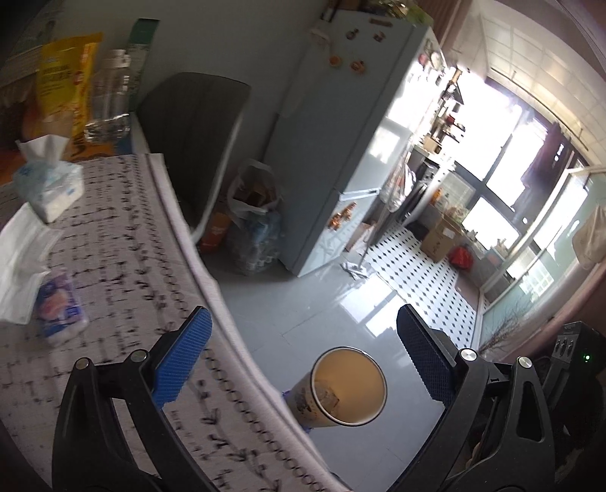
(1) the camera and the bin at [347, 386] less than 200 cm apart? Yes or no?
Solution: Yes.
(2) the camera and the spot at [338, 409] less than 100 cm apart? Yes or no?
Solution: Yes.
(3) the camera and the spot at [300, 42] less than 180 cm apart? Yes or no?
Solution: Yes.
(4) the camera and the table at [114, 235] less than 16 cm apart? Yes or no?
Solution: No.
